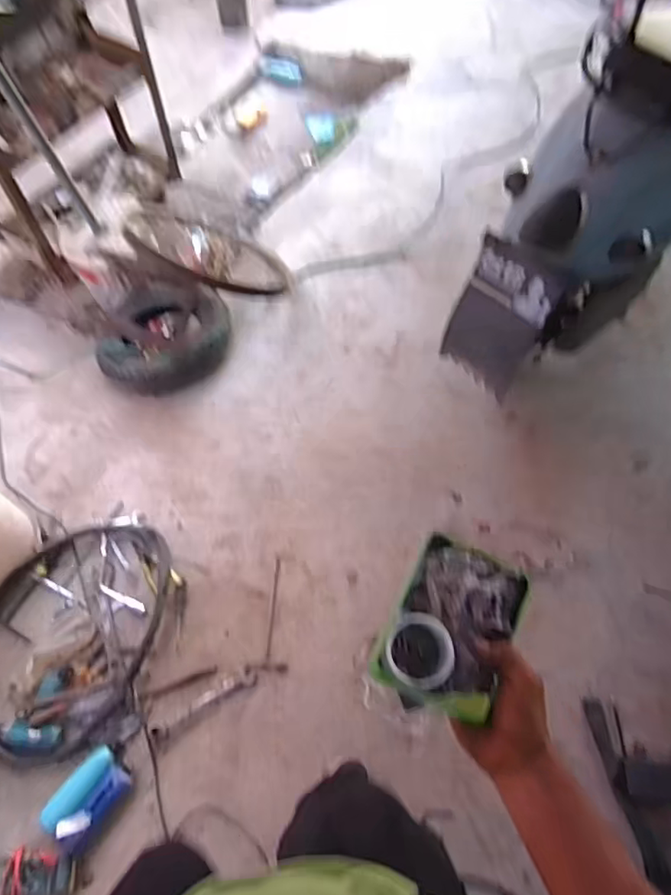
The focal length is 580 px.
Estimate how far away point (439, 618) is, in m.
0.524
